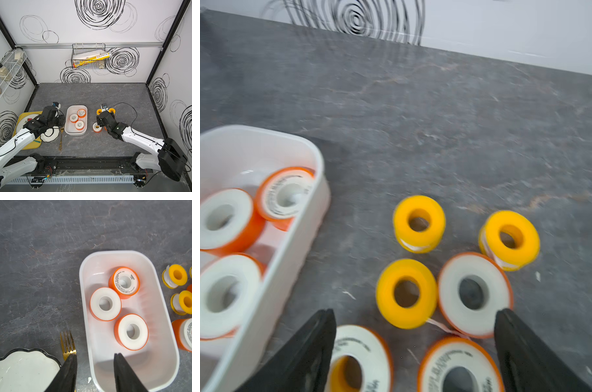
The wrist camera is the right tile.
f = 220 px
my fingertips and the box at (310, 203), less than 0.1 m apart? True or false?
False.
